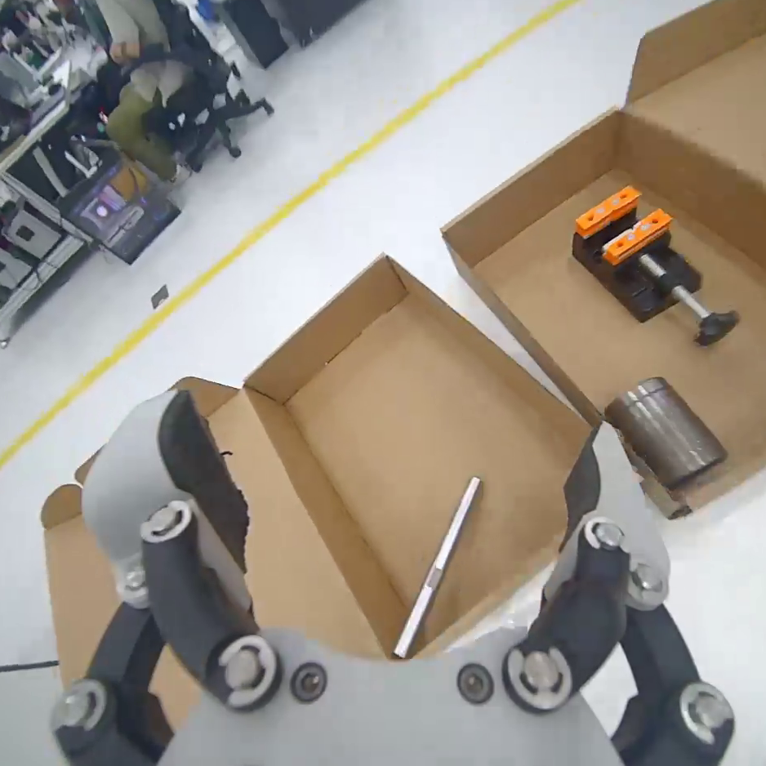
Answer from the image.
If the photo were cut vertically halfway between the thin silver metal rod at pixel (433, 579) and the dull grey metal cylinder at pixel (651, 414), would the dull grey metal cylinder at pixel (651, 414) be on the right or left piece?
Answer:
Right
If a banner gradually covered the image from the bottom up, which of the thin silver metal rod at pixel (433, 579) or the dull grey metal cylinder at pixel (651, 414) would be hidden first?
Answer:
The thin silver metal rod
From the camera's view, which side of the dull grey metal cylinder at pixel (651, 414) faces away from the thin silver metal rod at pixel (433, 579), left or right, so a sideways reach there won't hit the thin silver metal rod at pixel (433, 579)?
Answer:
Right
